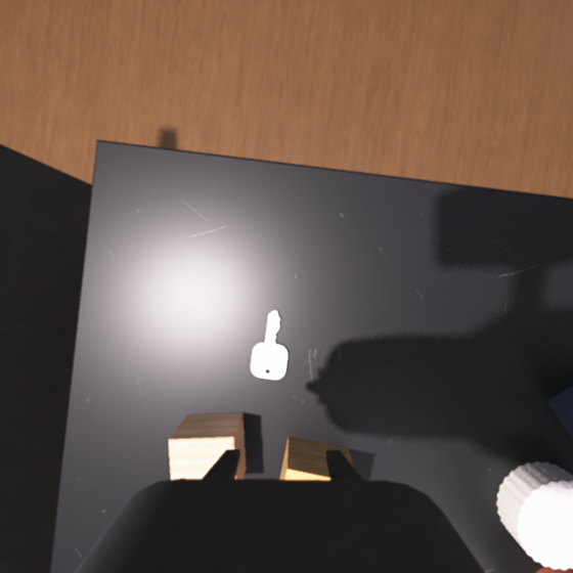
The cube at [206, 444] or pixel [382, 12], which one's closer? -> The cube at [206, 444]
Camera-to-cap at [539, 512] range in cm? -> 23.8 cm
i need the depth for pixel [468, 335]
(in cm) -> 26.0 cm
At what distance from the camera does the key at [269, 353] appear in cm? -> 26.0 cm
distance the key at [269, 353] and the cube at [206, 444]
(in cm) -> 7.2 cm
